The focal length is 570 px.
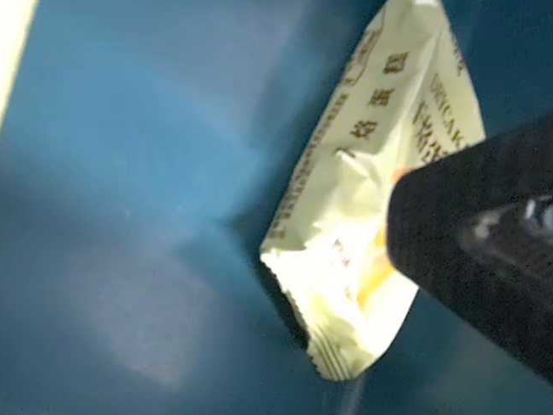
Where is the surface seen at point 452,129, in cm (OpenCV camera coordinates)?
(3.3, -1.4, 13.0)

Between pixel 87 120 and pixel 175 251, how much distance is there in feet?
0.096

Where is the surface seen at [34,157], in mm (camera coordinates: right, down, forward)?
(-33, -7, 73)

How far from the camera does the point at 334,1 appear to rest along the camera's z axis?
0.133 metres

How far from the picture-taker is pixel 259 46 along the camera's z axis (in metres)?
0.113

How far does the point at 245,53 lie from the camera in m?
0.110

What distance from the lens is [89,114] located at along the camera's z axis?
0.080m

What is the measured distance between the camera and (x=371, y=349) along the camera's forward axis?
0.133 m

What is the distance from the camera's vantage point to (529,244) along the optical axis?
8.2cm

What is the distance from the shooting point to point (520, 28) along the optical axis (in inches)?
6.99

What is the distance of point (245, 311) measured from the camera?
11.9cm

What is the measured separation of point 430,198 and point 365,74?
4.4 cm

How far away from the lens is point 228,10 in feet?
0.341

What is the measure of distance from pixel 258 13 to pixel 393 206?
44mm

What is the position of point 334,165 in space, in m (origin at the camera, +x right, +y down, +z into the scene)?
(0.009, -0.007, 0.113)
